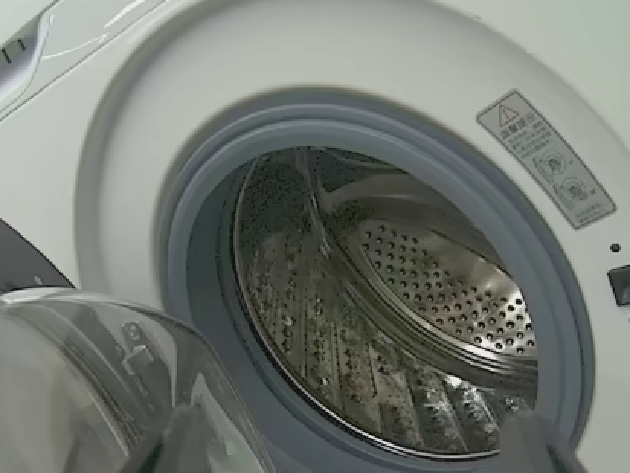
Report the depth value at the surface at (12, 171). Use cm. 58 centimetres
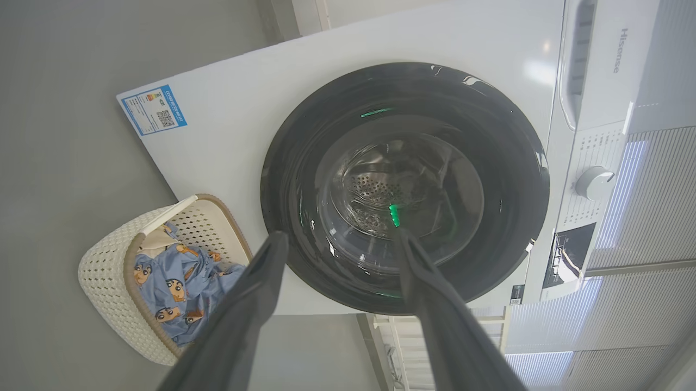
Report the depth value at the surface at (156, 53). Use cm. 58 centimetres
